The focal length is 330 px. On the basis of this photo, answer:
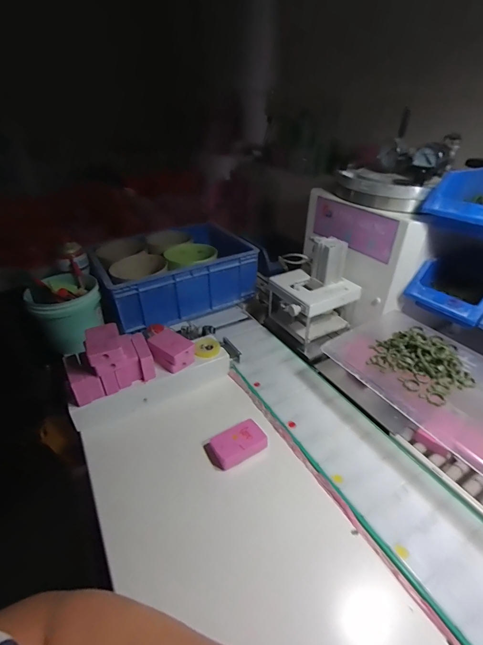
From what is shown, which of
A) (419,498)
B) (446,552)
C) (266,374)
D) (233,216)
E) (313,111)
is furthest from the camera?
(233,216)

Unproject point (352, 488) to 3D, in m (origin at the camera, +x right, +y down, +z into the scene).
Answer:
(0.138, 0.206, 0.406)

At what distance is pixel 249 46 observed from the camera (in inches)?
50.99

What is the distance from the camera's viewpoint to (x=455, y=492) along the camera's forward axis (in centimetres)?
40.0

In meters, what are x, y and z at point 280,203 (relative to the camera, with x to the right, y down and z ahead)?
(0.136, -0.418, 1.148)

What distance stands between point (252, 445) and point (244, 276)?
40.7 centimetres

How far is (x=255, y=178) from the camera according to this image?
119.3 centimetres

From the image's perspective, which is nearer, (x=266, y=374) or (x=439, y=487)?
(x=439, y=487)

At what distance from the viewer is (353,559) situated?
711 mm

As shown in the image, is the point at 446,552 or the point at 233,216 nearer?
the point at 446,552

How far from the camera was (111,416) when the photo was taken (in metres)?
0.513

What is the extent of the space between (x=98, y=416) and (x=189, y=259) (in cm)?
39.9

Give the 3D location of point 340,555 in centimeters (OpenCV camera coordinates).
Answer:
(21.7, 51.3, 72.0)

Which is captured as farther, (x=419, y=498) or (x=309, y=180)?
(x=309, y=180)

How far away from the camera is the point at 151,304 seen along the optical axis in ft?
2.168

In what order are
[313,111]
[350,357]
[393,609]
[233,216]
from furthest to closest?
[233,216]
[313,111]
[393,609]
[350,357]

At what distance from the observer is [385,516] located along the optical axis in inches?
14.92

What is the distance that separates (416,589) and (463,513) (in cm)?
10.8

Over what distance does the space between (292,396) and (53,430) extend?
0.388 meters

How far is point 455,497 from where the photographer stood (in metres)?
0.394

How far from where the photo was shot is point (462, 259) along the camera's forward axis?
1.891ft

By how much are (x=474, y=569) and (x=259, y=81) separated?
1.642m

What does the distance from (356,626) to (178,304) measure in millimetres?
750
